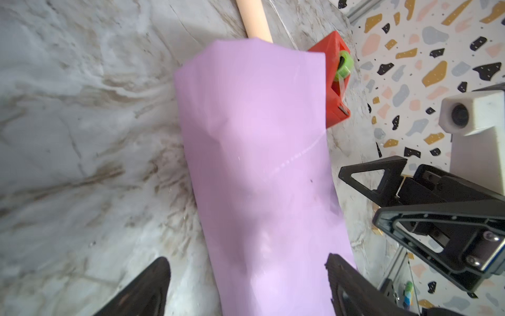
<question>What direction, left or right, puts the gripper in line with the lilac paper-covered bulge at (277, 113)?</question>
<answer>right</answer>
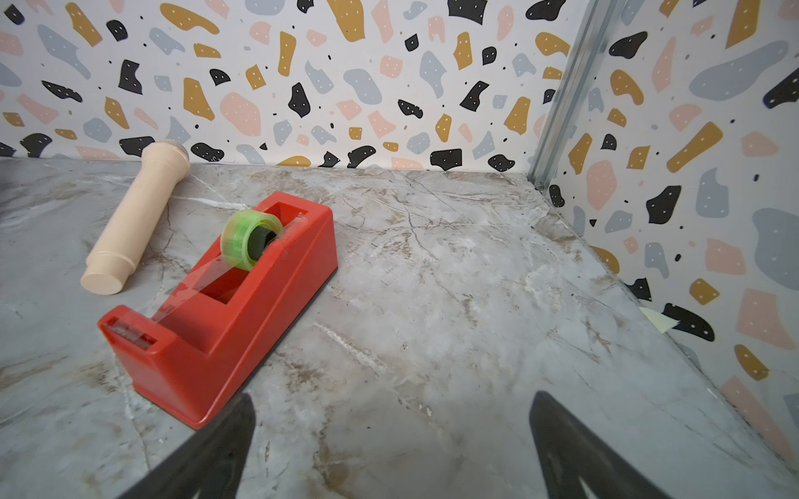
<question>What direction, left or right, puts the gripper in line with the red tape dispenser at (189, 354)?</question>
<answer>left</answer>
